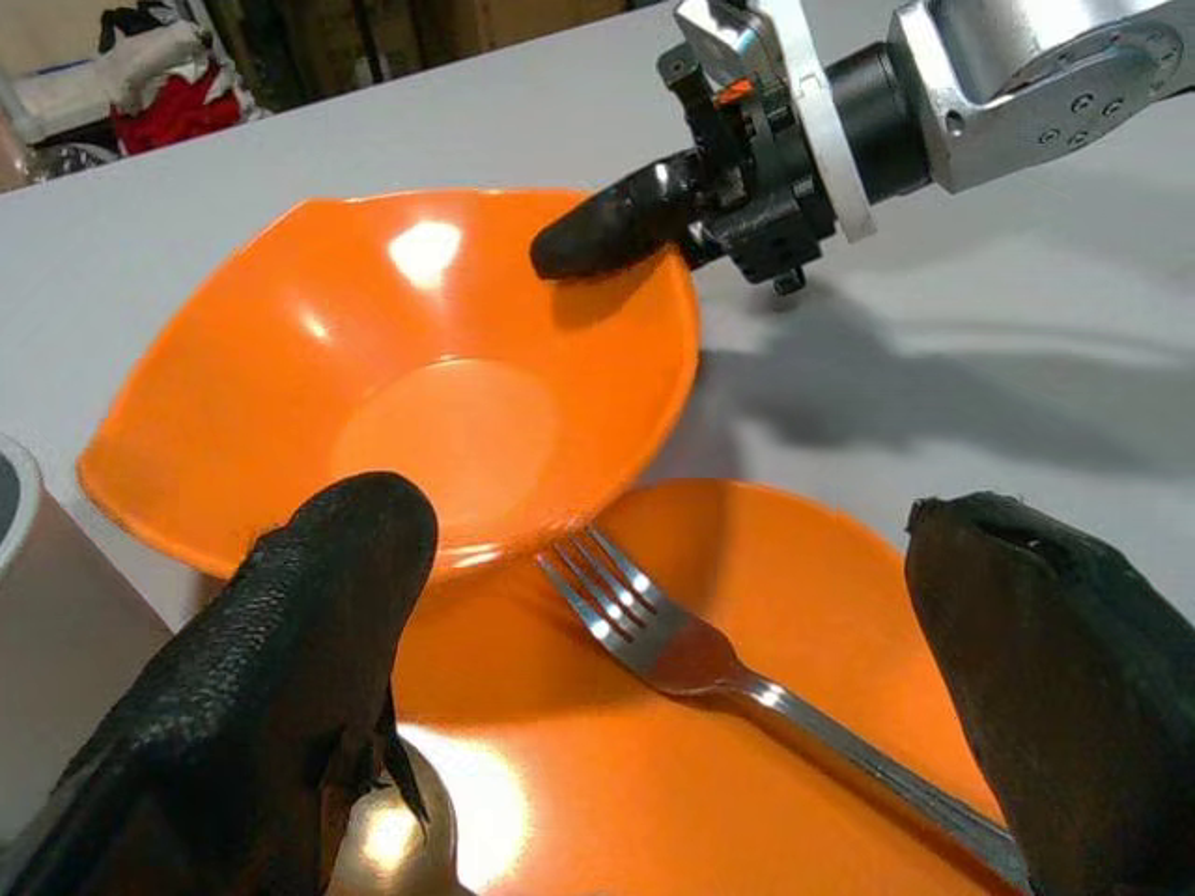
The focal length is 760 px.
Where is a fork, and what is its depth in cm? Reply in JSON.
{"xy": [654, 635], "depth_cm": 23.0}
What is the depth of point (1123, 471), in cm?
28.2
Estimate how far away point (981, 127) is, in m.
0.217
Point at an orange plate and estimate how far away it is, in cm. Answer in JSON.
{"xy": [379, 335], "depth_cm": 32.5}
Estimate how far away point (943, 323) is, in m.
0.344
